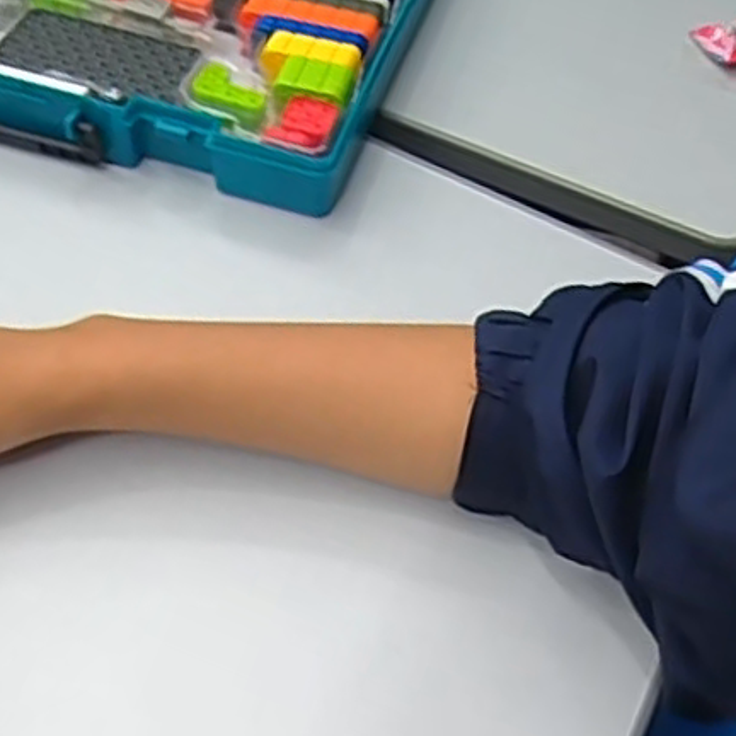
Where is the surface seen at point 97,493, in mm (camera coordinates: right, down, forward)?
(-107, 49, 404)

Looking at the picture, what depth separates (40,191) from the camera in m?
0.507

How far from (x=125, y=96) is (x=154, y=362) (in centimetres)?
18.3

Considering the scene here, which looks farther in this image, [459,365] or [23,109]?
[23,109]

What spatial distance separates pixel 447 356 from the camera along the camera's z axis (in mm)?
388

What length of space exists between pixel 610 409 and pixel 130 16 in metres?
0.354

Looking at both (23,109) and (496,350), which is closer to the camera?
(496,350)

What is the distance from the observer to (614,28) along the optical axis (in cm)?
91.6

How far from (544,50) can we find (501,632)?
70.6 centimetres

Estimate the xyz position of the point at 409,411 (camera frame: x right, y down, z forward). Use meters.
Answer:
(0.016, 0.016, 0.380)

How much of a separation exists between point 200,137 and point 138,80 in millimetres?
53

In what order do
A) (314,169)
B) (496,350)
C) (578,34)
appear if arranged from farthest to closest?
1. (578,34)
2. (314,169)
3. (496,350)

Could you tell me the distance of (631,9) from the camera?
0.896 m

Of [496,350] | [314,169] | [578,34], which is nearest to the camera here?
[496,350]

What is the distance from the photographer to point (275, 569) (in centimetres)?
39.0

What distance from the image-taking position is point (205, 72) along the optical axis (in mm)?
508

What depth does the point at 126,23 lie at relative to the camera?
1.759ft

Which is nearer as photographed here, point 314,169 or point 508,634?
point 508,634

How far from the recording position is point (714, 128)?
0.981 m

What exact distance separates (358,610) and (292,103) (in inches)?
10.10

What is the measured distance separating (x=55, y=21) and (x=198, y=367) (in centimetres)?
25.6

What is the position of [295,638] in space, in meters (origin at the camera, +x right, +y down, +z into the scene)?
(-0.027, 0.099, 0.377)

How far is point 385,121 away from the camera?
0.543 meters
